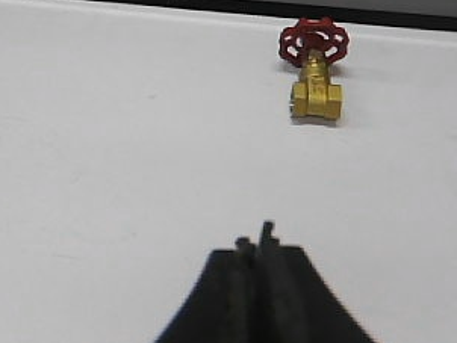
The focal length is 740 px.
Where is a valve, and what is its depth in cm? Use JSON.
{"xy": [313, 46], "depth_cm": 54.4}
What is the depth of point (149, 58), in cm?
55.8
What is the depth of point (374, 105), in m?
0.544
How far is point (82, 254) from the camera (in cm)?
41.6
